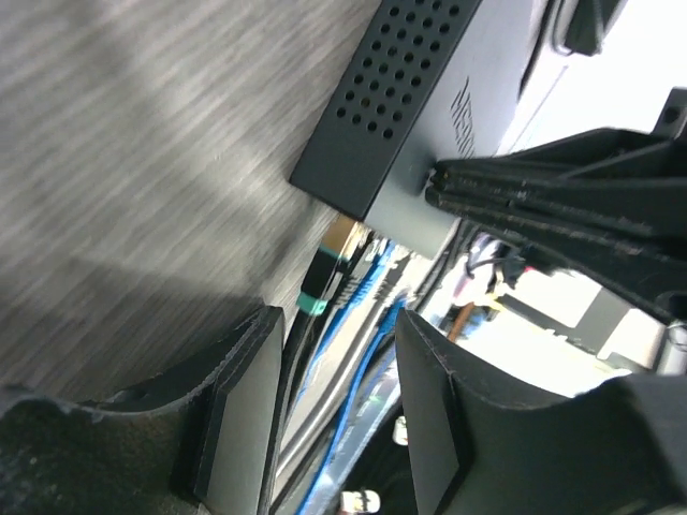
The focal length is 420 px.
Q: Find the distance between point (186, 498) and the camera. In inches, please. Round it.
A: 3in
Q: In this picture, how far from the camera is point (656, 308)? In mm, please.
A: 124mm
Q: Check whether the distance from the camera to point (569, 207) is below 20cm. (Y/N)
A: Y
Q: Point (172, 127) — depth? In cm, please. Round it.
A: 7cm
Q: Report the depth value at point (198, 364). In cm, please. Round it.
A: 9cm
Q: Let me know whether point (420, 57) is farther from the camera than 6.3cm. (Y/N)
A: Y
